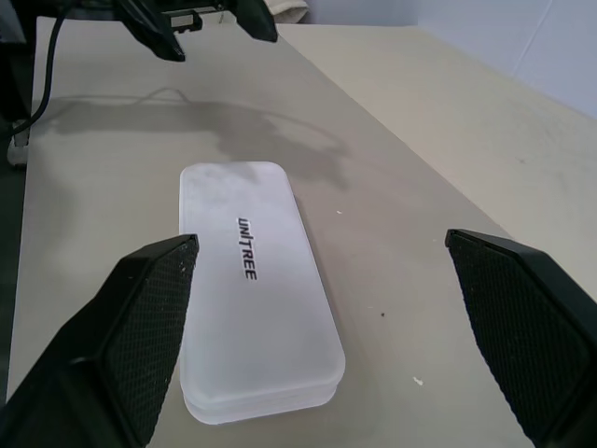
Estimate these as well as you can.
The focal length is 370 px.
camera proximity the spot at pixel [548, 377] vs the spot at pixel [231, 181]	spot at pixel [548, 377]
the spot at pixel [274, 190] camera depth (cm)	29.2
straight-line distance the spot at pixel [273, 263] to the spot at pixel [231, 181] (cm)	8.9
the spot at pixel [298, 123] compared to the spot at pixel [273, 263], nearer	spot at pixel [273, 263]
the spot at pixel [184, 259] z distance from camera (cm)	9.1
